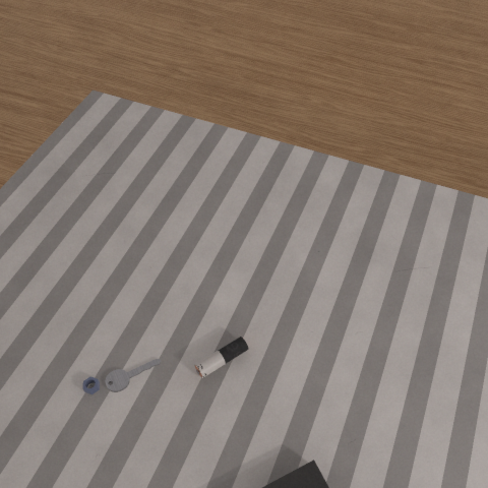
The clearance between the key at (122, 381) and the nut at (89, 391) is 0.5cm.
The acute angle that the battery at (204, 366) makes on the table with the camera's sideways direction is 34°.
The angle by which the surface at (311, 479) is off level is 0°.
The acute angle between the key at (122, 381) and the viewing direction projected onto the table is 56°.
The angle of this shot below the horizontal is 52°.
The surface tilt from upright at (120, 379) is 90°.
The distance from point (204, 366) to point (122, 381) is 7.5cm.
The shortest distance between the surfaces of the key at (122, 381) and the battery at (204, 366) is 3.3cm.
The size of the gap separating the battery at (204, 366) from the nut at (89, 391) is 8.6cm.
